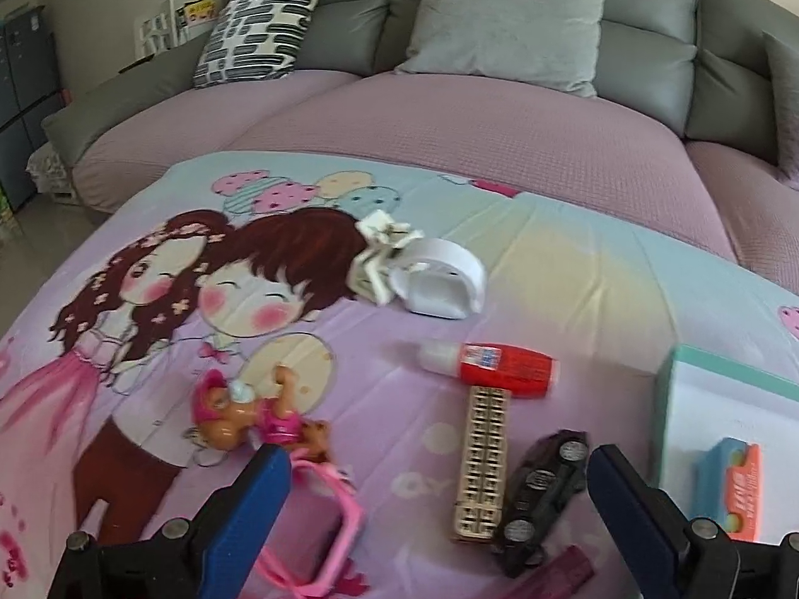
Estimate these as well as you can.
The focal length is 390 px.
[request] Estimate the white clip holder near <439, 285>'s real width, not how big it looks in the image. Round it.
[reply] about 6 centimetres
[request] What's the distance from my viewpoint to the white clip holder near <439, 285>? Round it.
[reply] about 25 centimetres
